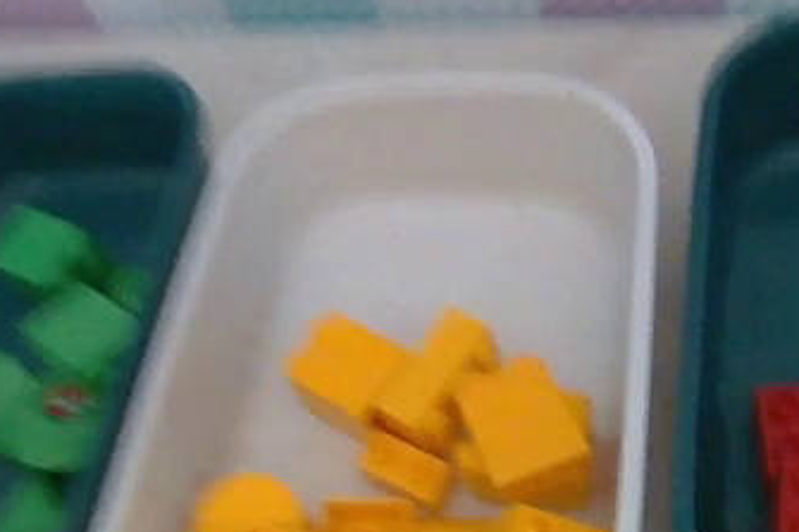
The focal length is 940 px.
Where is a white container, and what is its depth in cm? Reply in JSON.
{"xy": [382, 201], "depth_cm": 41.6}
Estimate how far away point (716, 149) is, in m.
0.321
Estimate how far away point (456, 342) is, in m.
0.340
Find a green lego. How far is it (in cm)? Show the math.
Position in the image: (79, 330)
Endpoints: (55, 363), (101, 296)
Size in the image = sqrt((101 - 55)**2 + (363 - 296)**2) = 81 px
Real size ~ 3.3 cm
Distance = focal length * real size / size in the image = 940 * 3.3 / 81 = 38.3 cm
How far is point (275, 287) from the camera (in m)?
0.410
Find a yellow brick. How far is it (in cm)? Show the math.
Position in the image: (392, 464)
Endpoints: (366, 450), (450, 490)
Size in the image = sqrt((450 - 366)**2 + (490 - 450)**2) = 93 px
Real size ~ 3.3 cm
Distance = focal length * real size / size in the image = 940 * 3.3 / 93 = 33.4 cm
